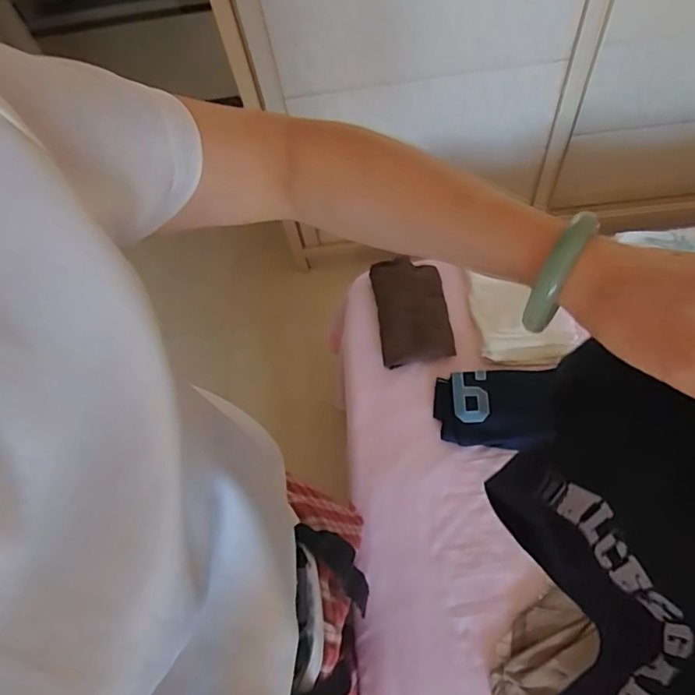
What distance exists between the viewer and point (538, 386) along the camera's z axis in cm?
91.2

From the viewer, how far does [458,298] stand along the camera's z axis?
41.90 inches

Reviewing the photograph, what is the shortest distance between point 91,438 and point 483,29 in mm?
1207

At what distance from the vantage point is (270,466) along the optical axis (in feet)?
1.22

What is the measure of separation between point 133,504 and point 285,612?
160mm

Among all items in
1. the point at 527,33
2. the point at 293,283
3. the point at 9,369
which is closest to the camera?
the point at 9,369

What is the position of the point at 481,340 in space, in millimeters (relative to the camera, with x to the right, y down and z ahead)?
(270, -15, 1016)

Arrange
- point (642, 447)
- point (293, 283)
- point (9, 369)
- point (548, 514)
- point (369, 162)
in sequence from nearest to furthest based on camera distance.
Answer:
point (9, 369) → point (369, 162) → point (548, 514) → point (642, 447) → point (293, 283)

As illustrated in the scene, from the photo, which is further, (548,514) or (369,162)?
(548,514)

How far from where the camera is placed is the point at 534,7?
1.07 meters

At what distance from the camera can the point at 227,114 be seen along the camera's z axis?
323 millimetres

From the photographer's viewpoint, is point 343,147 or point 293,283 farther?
point 293,283

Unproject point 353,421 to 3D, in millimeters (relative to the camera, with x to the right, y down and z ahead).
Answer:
(11, 141, 964)

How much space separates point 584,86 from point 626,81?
0.11 metres

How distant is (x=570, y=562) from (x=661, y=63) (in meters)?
1.29

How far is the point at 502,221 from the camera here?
27.1 cm

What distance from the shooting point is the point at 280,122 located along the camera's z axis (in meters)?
0.33

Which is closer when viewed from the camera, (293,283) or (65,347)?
(65,347)

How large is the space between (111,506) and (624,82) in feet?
5.06

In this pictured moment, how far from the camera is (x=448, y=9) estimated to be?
103.8cm

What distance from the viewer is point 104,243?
0.21m

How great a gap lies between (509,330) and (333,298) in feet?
2.53

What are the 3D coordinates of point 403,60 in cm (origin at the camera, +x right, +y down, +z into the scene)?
(12.5, -64.4, 113.1)
